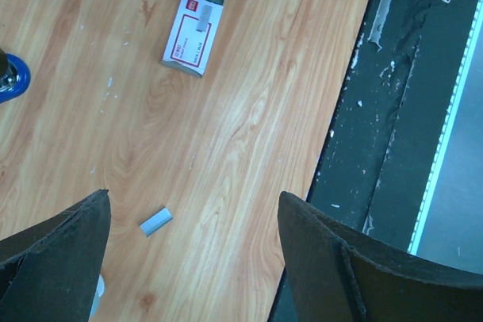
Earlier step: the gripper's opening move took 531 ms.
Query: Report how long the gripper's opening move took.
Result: The gripper's opening move took 531 ms.
Query: How far does the point near (x=155, y=220) lie from the point of view of this shot? Measure in m. Number only.
Result: 0.308
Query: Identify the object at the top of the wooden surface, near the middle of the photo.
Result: It is a small pale box with a red-outlined label.
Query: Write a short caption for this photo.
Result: Gripper above a wood-grain tabletop
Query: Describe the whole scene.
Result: Two dark gripper fingers reach in from the bottom over a wood-grain surface with a few objects on it. A dark strip with scuffed, torn-looking patches runs along the right side, with a pale edge beyond it.
